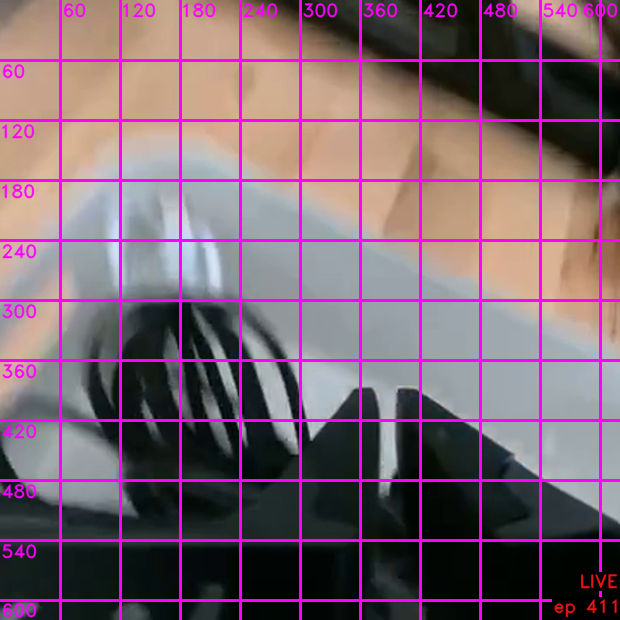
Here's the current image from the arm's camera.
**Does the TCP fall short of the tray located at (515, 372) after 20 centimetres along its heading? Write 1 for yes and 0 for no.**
0

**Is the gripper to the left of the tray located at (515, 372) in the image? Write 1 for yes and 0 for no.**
1

